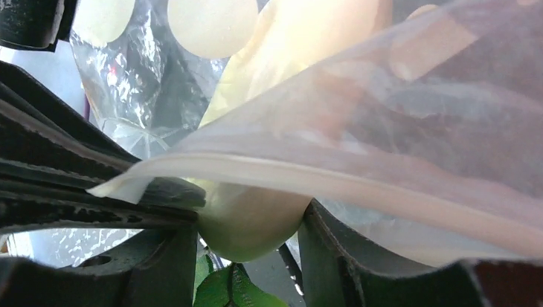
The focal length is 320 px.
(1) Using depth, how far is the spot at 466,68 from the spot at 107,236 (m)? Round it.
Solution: 0.40 m
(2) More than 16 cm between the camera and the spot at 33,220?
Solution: nope
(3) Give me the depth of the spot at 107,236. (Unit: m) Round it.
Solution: 0.38 m
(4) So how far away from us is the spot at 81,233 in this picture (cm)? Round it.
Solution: 42 cm
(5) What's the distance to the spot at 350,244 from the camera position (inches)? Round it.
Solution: 3 in
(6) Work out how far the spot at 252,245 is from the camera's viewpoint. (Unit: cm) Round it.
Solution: 12 cm
